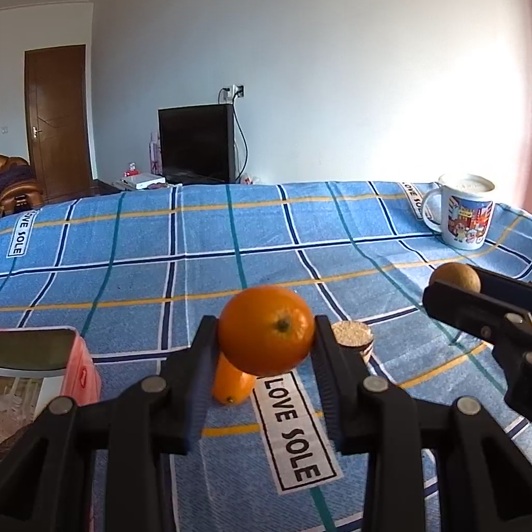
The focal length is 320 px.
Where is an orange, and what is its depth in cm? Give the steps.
Pixel: (266, 325)
Edge pixels: (217, 331), (313, 331)
Apparent size = 313 - 217 = 96 px
Real size ≈ 3.2 cm
Distance = focal length × real size / apparent size = 320 × 3.2 / 96 = 10.7 cm
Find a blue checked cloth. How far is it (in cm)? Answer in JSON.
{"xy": [131, 270], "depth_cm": 34.3}
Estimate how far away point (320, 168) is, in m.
1.44
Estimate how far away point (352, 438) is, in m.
0.06
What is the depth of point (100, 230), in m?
0.38
